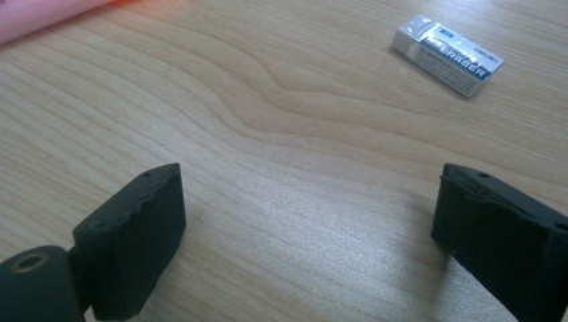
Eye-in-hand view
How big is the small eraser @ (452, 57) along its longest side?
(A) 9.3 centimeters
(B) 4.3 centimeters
B
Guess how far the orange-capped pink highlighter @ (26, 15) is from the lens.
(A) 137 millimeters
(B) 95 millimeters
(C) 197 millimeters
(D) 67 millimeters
A
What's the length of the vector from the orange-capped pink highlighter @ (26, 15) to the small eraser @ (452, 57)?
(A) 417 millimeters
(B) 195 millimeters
B
